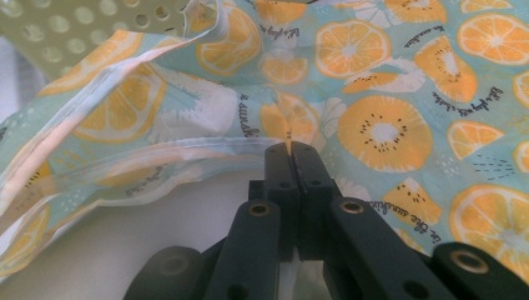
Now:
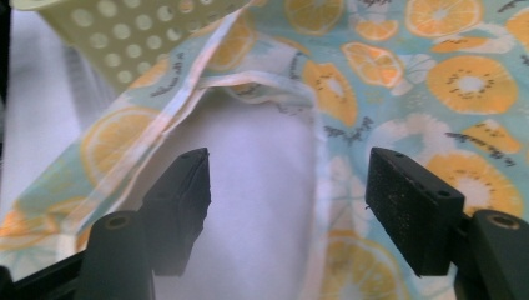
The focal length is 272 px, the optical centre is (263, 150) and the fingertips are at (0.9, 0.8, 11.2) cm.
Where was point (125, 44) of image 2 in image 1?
[65, 37]
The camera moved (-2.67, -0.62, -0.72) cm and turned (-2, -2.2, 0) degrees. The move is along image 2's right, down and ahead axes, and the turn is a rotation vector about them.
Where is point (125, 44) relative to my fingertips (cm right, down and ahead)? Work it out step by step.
In image 1: (65, 37)
Lens distortion: small
With the camera's turn undone = (65, 37) rotated by (2, 2.2, 0) degrees = (78, 29)
Parallax in x = 78 − 125 = -47 px
Pixels from centre = 78 − 263 = -185 px
Depth = (focal length × move right − pixels from centre × move ahead) / parallax = (272 × (-2.67) − (-185) × (-0.72)) / (-47) = (-726.24 − 133.2) / (-47) = -859.44 / (-47) = 18.3 cm
Right of the camera = (x − centre x) × depth / focal length = (125 − 263) × 18.3 / 272 = -9.3 cm
Down from the camera = (y − centre y) × depth / focal length = (44 − 150) × 18.3 / 272 = -7.1 cm
Offset = (right, down, depth) − fingertips = (-9.3, -7.1, 18.3) − (0.9, 0.8, 11.2) = (-10.2, -7.9, 7.1) cm
Would the fingertips close on that exact spot? no
